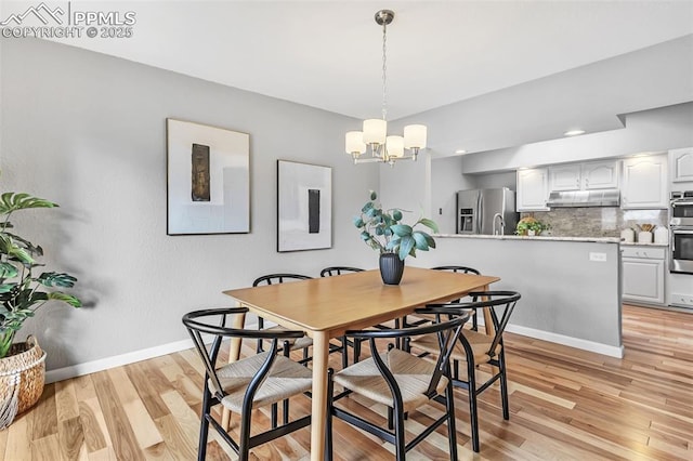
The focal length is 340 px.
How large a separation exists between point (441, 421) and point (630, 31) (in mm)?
2922

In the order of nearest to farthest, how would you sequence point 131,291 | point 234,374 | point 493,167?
point 234,374 → point 131,291 → point 493,167

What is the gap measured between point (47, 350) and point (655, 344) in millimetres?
5177

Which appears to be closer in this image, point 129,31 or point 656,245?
point 129,31

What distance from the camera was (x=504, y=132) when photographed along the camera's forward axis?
356cm

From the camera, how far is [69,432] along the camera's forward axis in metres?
1.93

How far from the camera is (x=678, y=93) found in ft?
8.63

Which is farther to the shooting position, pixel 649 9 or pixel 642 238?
pixel 642 238

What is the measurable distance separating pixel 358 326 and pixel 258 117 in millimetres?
2813

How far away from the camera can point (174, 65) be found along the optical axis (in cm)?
293

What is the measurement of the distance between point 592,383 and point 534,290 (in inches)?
43.0

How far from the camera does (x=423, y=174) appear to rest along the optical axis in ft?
14.3

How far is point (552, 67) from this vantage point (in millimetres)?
3014

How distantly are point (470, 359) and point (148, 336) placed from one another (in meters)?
2.65

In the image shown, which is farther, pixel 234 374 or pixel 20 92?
pixel 20 92

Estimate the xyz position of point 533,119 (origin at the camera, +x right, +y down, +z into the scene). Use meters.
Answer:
(1.81, -1.08, 3.32)

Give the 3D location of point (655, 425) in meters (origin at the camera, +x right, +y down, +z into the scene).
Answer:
(1.77, 1.12, 1.97)

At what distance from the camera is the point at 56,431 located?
1.94 metres

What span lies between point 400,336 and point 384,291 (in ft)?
2.61

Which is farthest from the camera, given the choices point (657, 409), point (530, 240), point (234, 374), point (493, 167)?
point (493, 167)

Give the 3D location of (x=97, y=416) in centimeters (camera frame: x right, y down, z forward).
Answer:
(-152, 114, 210)

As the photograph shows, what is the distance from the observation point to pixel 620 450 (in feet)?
5.77

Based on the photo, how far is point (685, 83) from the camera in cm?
258
